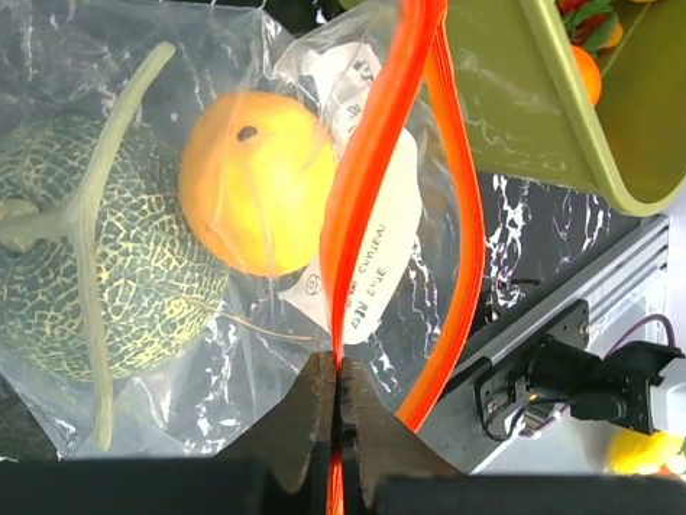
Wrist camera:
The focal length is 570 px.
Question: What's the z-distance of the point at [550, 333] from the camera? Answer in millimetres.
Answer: 627

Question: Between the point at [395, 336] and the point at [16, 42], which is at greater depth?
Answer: point at [395, 336]

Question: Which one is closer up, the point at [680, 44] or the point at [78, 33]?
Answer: point at [78, 33]

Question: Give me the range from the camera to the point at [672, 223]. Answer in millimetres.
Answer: 781

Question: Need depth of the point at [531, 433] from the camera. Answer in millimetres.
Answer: 666

